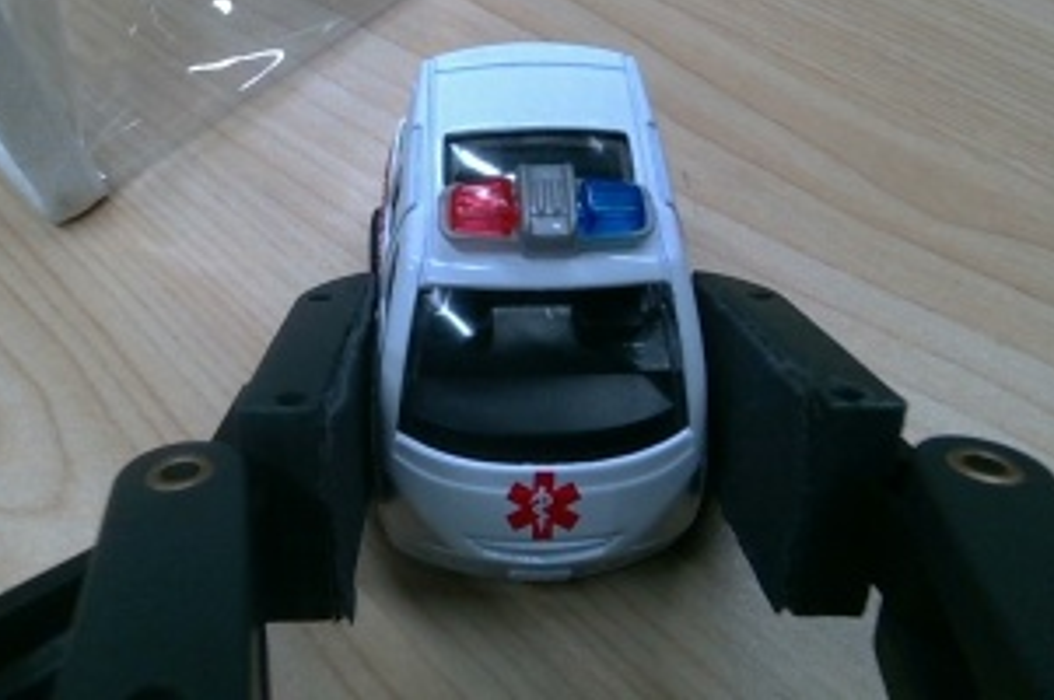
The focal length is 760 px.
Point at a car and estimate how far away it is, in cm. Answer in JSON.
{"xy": [537, 435], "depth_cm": 7.6}
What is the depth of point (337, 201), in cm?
13.4
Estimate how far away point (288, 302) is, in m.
0.123
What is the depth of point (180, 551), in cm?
5.6
